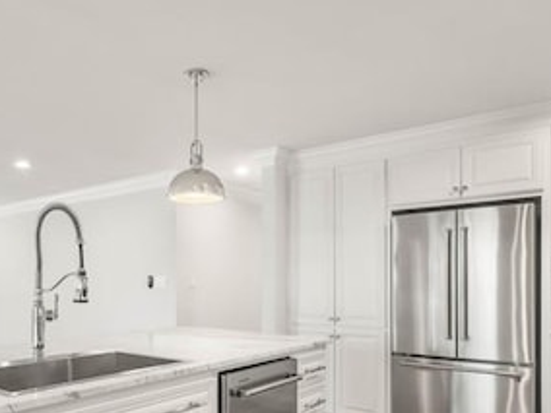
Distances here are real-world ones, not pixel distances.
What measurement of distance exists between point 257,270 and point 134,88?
13.0ft

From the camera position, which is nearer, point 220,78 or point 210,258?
point 220,78

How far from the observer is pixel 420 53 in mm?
2893

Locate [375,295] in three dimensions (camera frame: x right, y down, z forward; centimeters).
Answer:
(74, 73, 420)

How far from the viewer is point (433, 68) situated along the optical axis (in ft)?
10.2

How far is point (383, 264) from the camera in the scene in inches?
166

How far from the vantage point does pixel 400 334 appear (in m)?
4.01

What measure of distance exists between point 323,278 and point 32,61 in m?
2.81

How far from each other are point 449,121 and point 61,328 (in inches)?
205

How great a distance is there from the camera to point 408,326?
13.1 ft

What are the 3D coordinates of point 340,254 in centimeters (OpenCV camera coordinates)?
(49, 43, 439)

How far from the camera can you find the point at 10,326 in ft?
22.5

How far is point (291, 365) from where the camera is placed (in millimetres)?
2457

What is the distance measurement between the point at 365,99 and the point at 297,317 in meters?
1.93

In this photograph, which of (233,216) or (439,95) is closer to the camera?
(439,95)

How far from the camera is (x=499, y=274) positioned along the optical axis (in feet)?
12.4

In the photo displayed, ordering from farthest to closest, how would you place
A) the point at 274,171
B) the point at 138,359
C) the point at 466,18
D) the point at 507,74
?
the point at 274,171 → the point at 507,74 → the point at 466,18 → the point at 138,359

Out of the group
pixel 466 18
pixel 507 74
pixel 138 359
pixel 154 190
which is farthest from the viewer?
pixel 154 190

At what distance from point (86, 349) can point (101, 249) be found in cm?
408

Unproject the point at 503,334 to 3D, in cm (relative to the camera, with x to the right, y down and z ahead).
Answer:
(147, 89, 369)

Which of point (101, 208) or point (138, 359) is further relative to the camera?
point (101, 208)

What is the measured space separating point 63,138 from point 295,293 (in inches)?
92.3

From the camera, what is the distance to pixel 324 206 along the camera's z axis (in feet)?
14.8
